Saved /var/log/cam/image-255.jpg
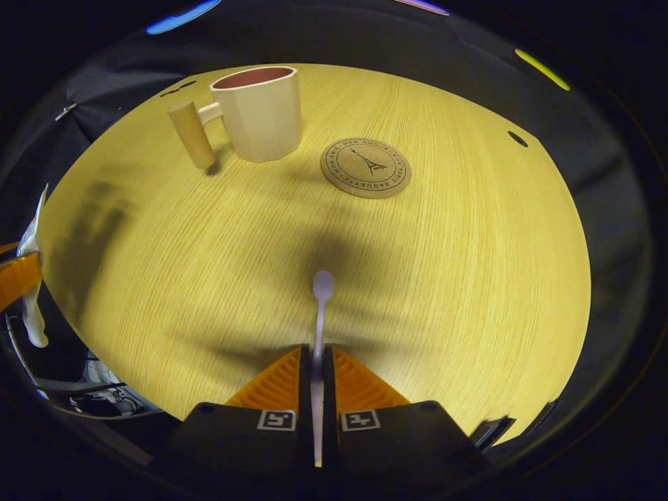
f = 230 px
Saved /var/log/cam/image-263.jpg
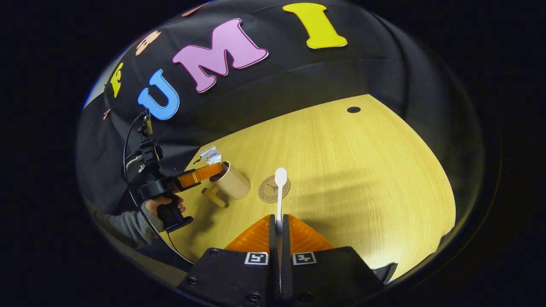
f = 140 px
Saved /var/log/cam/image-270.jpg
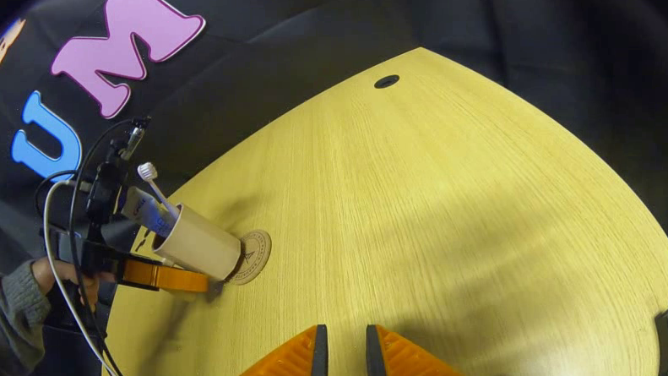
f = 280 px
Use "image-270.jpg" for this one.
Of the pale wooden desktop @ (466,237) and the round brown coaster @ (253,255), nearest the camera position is the pale wooden desktop.
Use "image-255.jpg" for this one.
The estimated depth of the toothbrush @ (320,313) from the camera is 15 cm.
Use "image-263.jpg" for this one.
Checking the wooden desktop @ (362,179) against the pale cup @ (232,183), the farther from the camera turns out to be the pale cup.
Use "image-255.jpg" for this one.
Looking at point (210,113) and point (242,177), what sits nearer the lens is point (210,113).
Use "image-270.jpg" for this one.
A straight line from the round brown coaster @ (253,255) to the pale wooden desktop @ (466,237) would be 25 cm long.
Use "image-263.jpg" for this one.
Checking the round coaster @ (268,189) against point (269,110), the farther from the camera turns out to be point (269,110).
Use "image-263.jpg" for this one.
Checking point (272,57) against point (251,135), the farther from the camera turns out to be point (251,135).
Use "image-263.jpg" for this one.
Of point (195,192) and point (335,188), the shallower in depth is point (335,188).
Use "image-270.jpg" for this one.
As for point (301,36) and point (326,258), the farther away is point (301,36).
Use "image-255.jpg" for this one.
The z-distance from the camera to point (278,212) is 18 cm.
